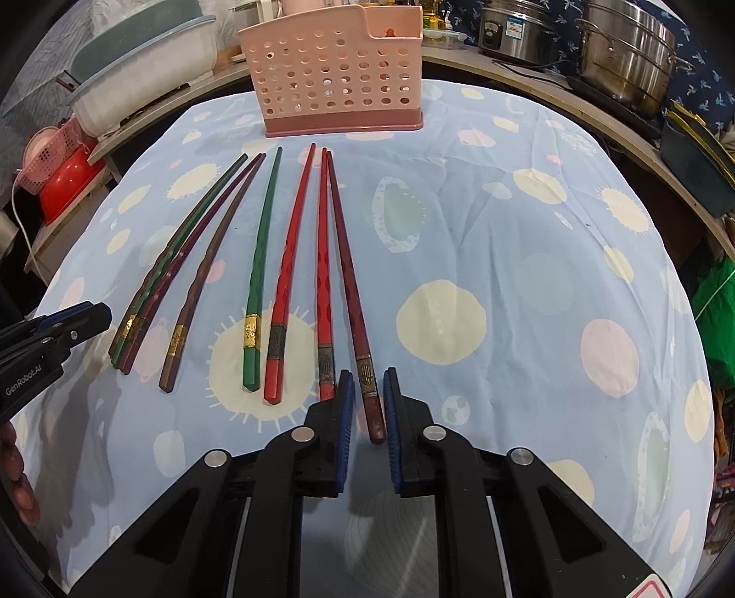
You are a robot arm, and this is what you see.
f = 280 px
- Which is closest to the camera between the surface at (404, 133) and the surface at (210, 100)?
= surface at (404, 133)
- Which is the more faraway one, the surface at (287, 282) or the surface at (399, 450)?
= surface at (287, 282)
- For this image, is the surface at (197, 486) less than 9 cm away from the camera? (Y/N)
= Y
- what is distance of the surface at (330, 514) to the camera
In cm, please. Roughly is fine. Digits only.
= 9
- Estimate depth: the surface at (492, 282). In cm, please. Roughly is fine. Digits only.
= 15
